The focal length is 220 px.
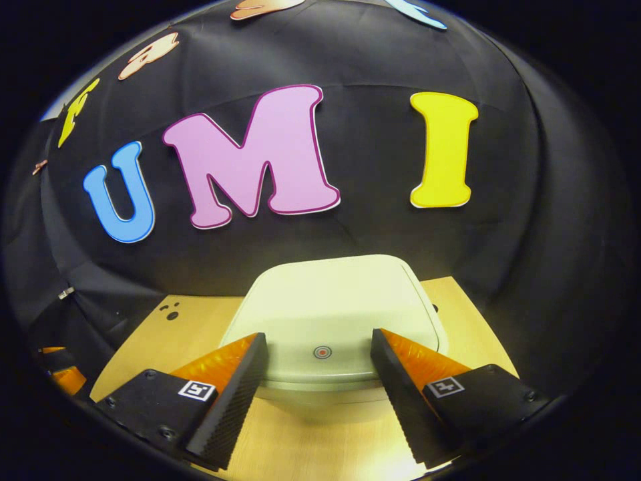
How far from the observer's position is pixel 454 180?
38.0 centimetres

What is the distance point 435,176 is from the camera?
38.0cm

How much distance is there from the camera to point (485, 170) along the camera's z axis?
0.358 meters

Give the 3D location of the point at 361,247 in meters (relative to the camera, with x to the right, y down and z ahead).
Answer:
(0.097, 0.018, 0.501)

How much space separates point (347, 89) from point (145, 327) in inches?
39.23

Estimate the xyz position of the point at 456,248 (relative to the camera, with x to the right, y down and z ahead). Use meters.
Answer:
(0.371, 0.020, 0.501)

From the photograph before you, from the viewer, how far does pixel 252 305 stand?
0.211 m

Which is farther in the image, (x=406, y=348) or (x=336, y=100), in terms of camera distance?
(x=336, y=100)

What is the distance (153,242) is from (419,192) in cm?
70.3

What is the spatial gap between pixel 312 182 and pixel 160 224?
0.415 metres

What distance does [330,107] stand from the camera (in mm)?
316

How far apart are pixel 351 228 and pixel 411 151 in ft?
0.746

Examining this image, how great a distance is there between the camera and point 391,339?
12.3 cm

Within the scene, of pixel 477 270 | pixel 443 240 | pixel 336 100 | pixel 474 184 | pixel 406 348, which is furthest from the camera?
pixel 477 270

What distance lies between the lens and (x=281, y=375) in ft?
0.398

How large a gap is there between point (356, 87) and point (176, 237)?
0.577m

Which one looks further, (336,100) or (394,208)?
(394,208)

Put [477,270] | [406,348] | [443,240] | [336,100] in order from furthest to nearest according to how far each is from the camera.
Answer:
[477,270] > [443,240] > [336,100] > [406,348]

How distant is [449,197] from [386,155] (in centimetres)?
18.0

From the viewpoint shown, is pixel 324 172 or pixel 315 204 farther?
pixel 315 204

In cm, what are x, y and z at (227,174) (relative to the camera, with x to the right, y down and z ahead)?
(-18.7, -15.3, 38.7)

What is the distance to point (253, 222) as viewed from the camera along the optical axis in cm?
45.9

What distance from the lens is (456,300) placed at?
513 mm
